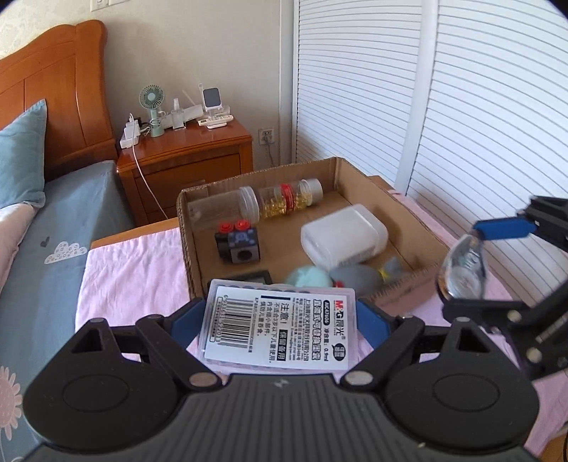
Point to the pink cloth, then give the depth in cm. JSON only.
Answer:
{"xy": [135, 281], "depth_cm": 30.7}

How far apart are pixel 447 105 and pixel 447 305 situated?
1.777 feet

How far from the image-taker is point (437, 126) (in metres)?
0.50

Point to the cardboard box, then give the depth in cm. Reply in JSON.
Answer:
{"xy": [188, 255], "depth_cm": 24.4}

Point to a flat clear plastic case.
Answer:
[275,325]

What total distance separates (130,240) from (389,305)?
0.36 meters

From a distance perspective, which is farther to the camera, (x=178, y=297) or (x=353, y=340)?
(x=178, y=297)

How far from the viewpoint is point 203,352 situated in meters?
0.12

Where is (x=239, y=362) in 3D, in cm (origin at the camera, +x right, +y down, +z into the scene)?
(-2.1, 6.3, 12.3)

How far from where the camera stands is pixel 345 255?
0.27 meters

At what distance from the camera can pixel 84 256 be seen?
46.0 centimetres

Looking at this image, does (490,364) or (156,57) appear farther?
(156,57)

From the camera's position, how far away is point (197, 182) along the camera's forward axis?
880mm

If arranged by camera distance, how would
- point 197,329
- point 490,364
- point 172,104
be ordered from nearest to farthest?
point 490,364
point 197,329
point 172,104

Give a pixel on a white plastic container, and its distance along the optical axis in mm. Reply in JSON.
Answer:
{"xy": [343, 236], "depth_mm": 281}

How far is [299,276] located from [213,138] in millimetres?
726

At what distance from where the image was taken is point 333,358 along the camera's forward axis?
124 mm

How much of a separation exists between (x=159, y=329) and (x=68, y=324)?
42.7cm

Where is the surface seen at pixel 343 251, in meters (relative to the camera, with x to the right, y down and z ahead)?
(0.066, 0.014, 0.272)

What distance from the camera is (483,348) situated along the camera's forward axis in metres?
0.06

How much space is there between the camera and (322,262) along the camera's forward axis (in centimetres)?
28.6
